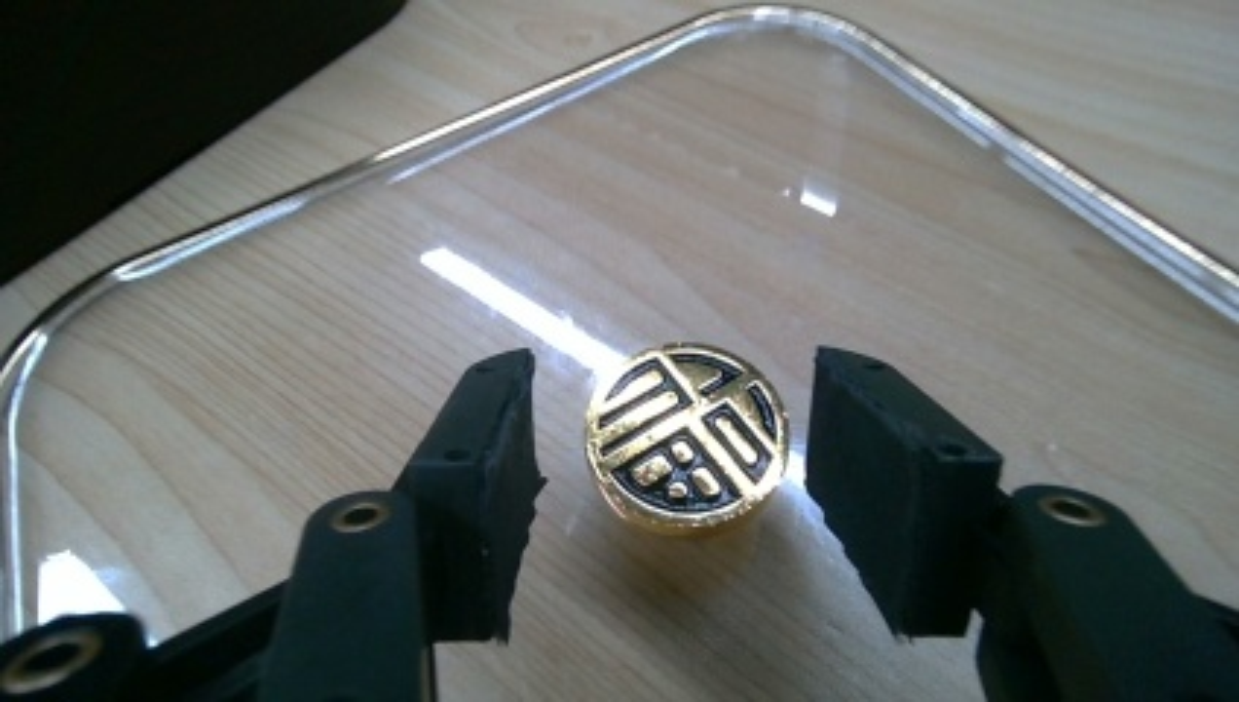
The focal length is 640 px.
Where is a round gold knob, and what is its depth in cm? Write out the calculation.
Position in the image: (685, 416)
Endpoints: (588, 440), (787, 440)
Apparent span = 787 - 588 = 199 px
Physical span ≈ 3.1 cm
Depth = focal length · physical span / apparent span = 640 · 3.1 / 199 = 10.0 cm
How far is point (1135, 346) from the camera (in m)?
0.137
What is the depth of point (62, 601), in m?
0.121
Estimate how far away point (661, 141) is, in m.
0.179
